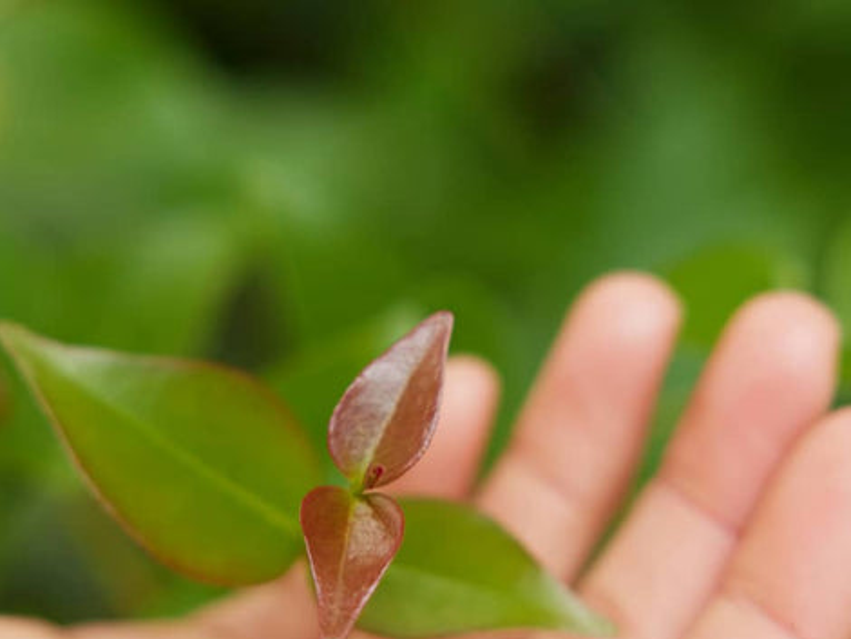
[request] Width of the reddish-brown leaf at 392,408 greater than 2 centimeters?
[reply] no
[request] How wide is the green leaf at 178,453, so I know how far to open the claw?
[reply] 2.2 centimeters
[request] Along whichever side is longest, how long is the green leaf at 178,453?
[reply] 4.2 centimeters
